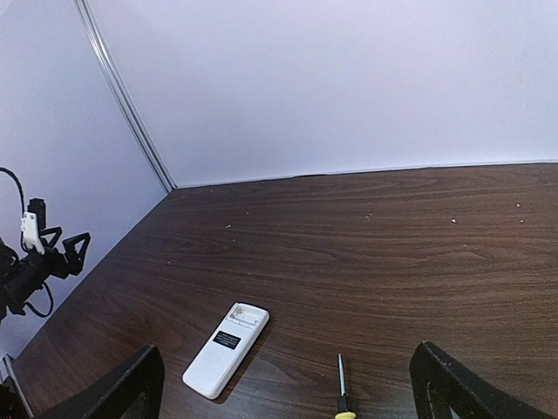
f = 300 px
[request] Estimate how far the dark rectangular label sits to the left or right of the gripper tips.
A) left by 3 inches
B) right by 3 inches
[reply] A
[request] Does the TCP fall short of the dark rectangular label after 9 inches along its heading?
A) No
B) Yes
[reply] A
